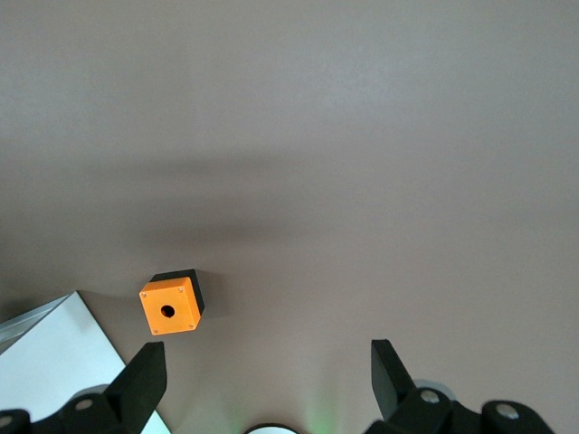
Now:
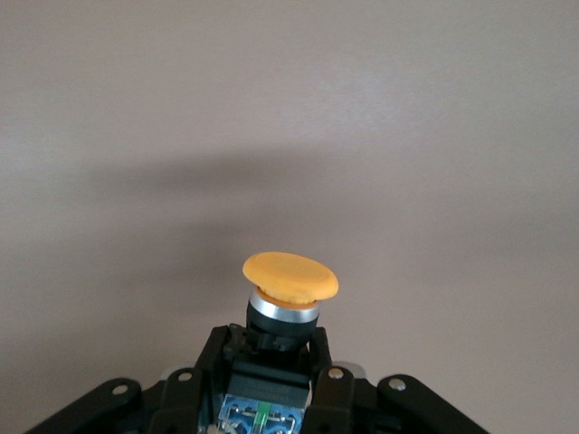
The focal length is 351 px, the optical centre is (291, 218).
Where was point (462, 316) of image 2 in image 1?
[411, 183]
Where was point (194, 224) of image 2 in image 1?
[249, 110]
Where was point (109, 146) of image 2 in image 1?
[202, 55]
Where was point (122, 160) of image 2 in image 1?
[209, 65]
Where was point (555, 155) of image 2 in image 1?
[472, 81]
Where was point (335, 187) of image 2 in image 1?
[338, 92]
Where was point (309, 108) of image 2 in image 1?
[326, 40]
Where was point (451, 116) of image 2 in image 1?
[411, 51]
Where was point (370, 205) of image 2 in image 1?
[358, 105]
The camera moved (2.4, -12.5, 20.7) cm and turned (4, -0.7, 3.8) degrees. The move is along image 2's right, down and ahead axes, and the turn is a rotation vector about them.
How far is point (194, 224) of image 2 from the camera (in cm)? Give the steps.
Same point in image 1: (249, 110)
Lens distortion: small
Corrected for the turn = (249, 110) rotated by (-4, 0.7, -3.8) degrees = (248, 139)
Shift in y = 139 - 224 = -85 px
Pixels from centre = 139 - 218 = -79 px
Depth = (focal length × move down - pixels from centre × move ahead) / shift = (351 × (-12.5) - (-79) × 20.7) / (-85) = (-4387.5 - (-1635.3)) / (-85) = -2752.2 / (-85) = 32.4 cm
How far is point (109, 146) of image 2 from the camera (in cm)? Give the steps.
Same point in image 1: (202, 55)
Lens distortion: small
Corrected for the turn = (202, 55) rotated by (-4, 0.7, -3.8) degrees = (200, 90)
Shift in x = 200 - 109 = 91 px
Pixels from centre = 200 - 291 = -91 px
Depth = (focal length × move right - pixels from centre × move ahead) / shift = (351 × 2.4 - (-91) × 20.7) / 91 = (842.4 - (-1883.7)) / 91 = 2726.1 / 91 = 30.0 cm
